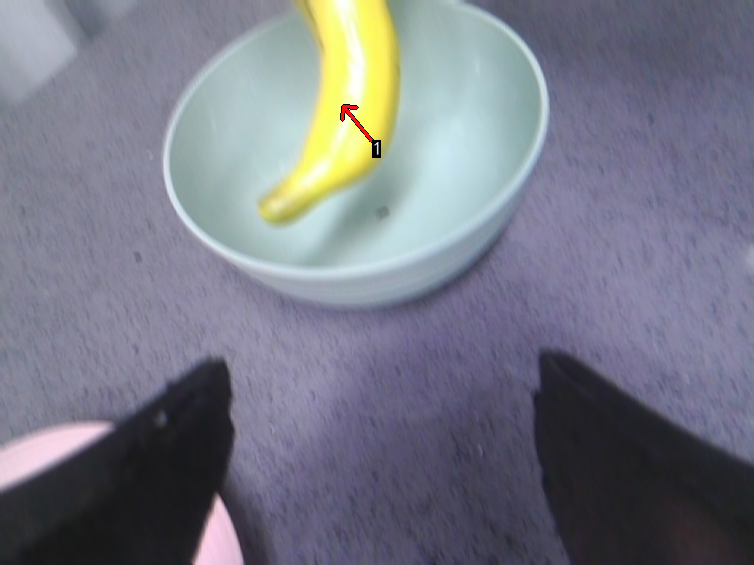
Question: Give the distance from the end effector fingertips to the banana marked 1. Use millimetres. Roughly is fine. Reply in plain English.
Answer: The fingertips are 152 mm from the banana marked 1.

